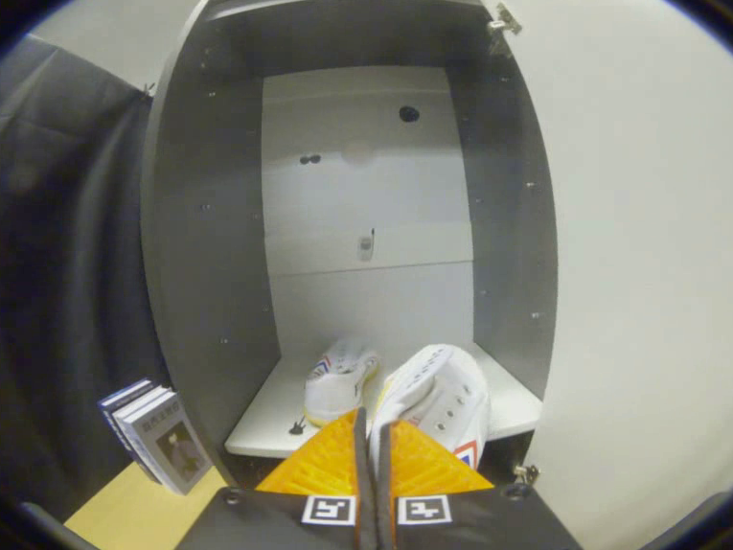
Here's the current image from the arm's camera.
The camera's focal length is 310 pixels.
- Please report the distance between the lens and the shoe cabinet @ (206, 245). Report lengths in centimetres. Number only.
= 28.7
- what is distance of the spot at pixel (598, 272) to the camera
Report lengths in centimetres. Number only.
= 19.2
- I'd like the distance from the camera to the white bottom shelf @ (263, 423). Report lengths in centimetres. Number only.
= 28.9
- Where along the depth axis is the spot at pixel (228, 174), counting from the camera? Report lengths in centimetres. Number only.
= 34.8
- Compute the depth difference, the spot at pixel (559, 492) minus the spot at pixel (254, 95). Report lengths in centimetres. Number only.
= -22.5
